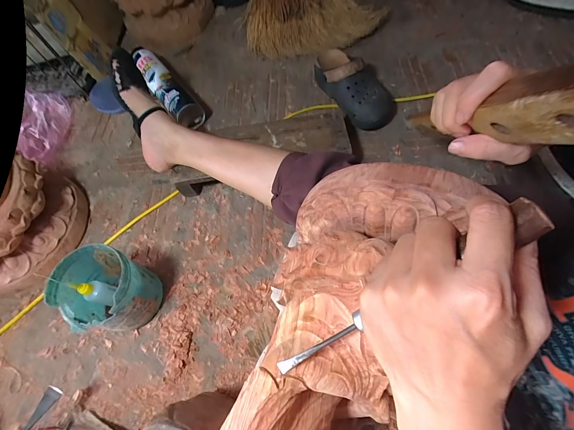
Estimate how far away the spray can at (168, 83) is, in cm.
66.9
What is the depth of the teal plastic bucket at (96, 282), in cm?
45.0
